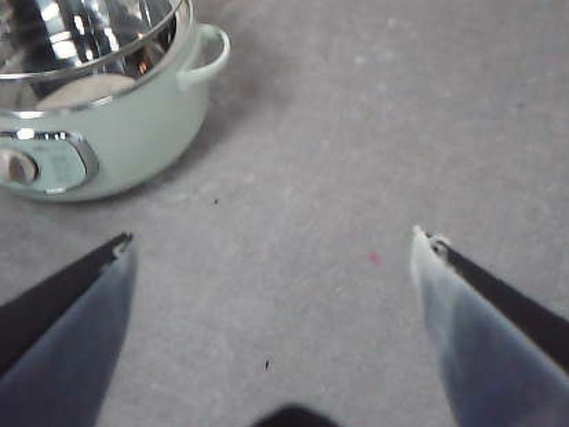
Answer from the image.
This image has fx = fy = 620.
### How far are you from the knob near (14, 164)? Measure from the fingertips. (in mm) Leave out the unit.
428

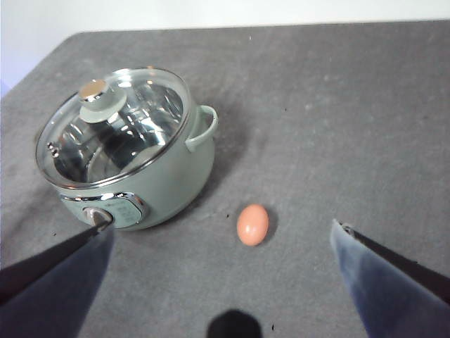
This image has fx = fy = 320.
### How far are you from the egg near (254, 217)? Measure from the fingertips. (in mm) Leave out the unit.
294

